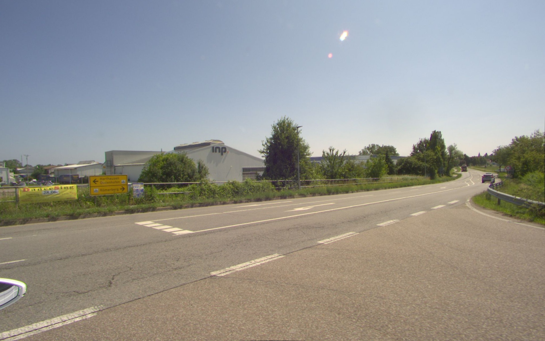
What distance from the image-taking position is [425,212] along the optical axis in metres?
11.5

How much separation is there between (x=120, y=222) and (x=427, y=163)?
244ft

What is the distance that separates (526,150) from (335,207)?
172 feet

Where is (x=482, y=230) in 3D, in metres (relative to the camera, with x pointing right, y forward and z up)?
(5.85, 7.78, -1.46)

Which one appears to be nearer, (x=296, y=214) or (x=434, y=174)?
(x=296, y=214)

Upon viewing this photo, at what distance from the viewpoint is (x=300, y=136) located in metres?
26.9

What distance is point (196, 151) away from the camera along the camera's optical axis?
180ft

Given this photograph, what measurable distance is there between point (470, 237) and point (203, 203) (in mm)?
12464

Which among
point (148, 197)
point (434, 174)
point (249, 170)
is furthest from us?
point (434, 174)

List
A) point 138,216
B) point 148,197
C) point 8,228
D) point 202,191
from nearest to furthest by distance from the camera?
point 8,228 < point 138,216 < point 148,197 < point 202,191

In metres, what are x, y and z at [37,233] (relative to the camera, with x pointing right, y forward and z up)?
(-6.81, 8.05, -1.59)

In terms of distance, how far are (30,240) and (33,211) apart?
4.98m

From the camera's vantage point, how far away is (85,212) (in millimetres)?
11690

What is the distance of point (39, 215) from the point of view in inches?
417

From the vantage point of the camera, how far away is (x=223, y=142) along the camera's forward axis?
6003 cm

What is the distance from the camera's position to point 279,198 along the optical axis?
66.4 feet

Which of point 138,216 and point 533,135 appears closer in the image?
point 138,216

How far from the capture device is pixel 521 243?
243 inches

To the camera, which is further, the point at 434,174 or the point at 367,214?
the point at 434,174

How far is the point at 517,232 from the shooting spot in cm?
740

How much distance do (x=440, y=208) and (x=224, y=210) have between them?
33.4 ft

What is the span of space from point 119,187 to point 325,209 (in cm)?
1119

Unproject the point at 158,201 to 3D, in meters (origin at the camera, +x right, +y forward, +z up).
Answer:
(-5.88, 14.30, -1.25)
